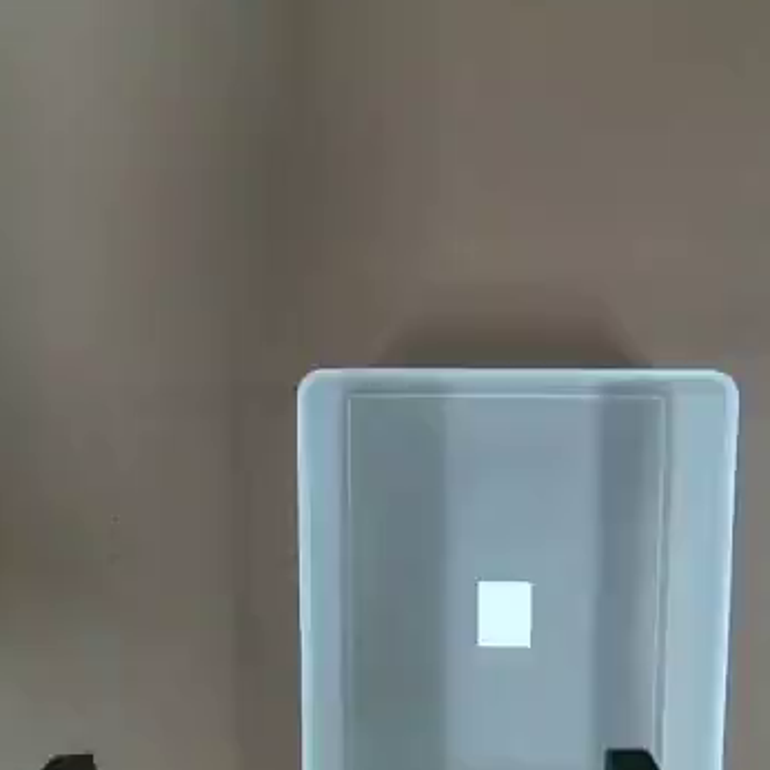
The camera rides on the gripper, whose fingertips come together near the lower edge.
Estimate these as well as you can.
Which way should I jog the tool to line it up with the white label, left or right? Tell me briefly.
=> That's right.
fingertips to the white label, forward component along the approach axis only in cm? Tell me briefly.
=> Roughly 41.8 cm ahead of the tips.
